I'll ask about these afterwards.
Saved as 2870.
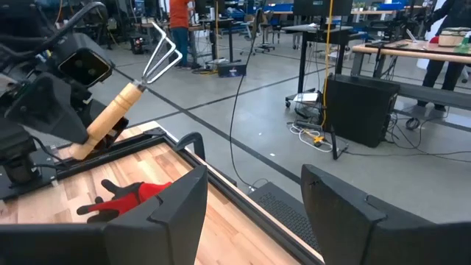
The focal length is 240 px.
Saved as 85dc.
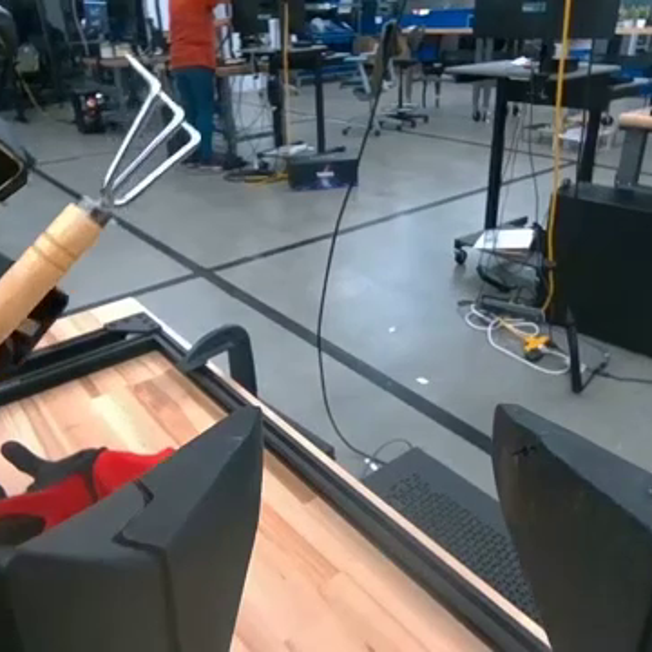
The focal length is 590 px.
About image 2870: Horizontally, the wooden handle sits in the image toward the left.
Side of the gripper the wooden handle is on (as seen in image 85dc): left
